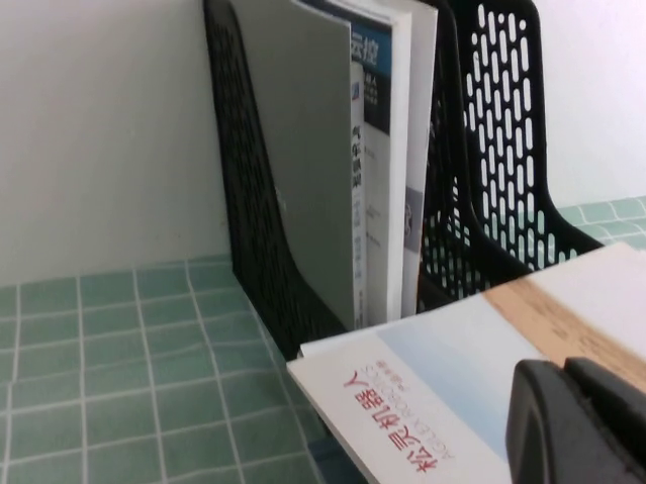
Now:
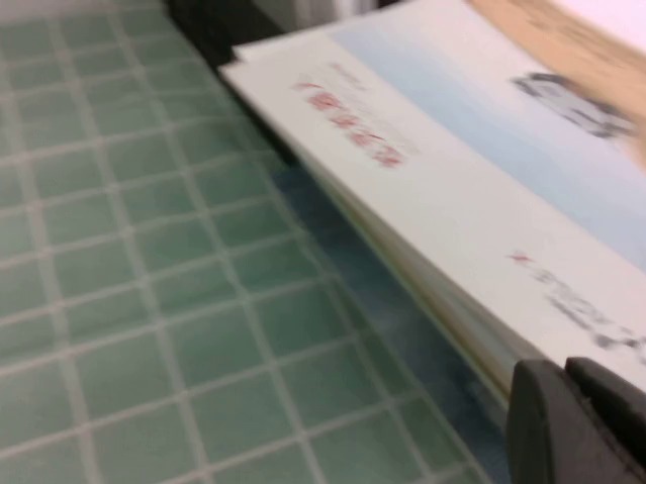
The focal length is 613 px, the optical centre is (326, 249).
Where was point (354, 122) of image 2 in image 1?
[394, 422]
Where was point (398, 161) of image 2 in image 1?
[433, 465]
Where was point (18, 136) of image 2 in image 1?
[87, 377]
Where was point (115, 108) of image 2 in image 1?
[176, 356]
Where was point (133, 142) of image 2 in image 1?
[188, 391]
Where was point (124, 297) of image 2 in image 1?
out of view
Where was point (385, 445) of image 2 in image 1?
out of view
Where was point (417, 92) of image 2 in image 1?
[450, 396]
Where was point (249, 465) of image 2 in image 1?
out of view
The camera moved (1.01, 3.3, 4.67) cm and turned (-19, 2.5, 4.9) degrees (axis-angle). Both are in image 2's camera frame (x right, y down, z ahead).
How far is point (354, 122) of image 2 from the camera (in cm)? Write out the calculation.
Match in image 1: (394, 422)
Lens distortion: small
Corrected for the turn = (394, 422) rotated by (19, -2.5, -4.9) degrees = (370, 209)
Disparity in y = 209 − 122 = 87 px
Pixels from centre = 209 − 249 = -40 px
Depth = (focal length × move down − pixels from centre × move ahead) / disparity = (613 × 3.3 − (-40) × 4.67) / 87 = (2022.9 − (-186.8)) / 87 = 2209.7 / 87 = 25.4 cm
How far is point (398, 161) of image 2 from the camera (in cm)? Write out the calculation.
Match in image 1: (433, 465)
Lens distortion: small
Corrected for the turn = (433, 465) rotated by (19, -2.5, -4.9) degrees = (409, 245)
Disparity in y = 245 − 161 = 84 px
Pixels from centre = 245 − 249 = -4 px
Depth = (focal length × move down − pixels from centre × move ahead) / disparity = (613 × 3.3 − (-4) × 4.67) / 84 = (2022.9 − (-18.68)) / 84 = 2041.58 / 84 = 24.3 cm
